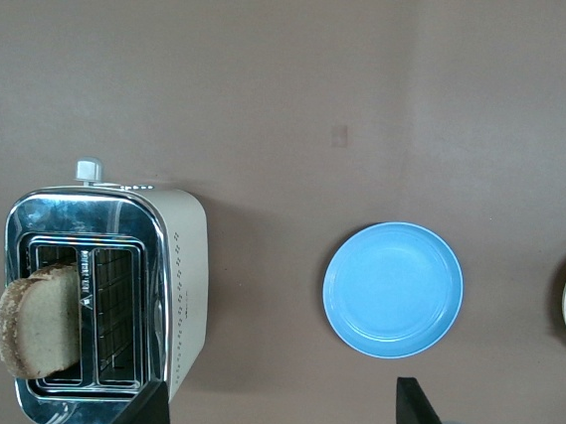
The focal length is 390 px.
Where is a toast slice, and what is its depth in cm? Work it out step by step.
Pixel: (38, 320)
Edge pixels: (37, 269), (37, 378)
Apparent size = 378 - 269 = 109 px
True size ≈ 9.9 cm
Distance = focal length × true size / apparent size = 390 × 9.9 / 109 = 35.4 cm
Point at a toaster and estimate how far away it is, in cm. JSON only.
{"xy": [182, 287], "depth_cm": 41.2}
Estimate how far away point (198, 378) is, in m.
0.574
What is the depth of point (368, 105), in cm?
52.3
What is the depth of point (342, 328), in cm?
55.3
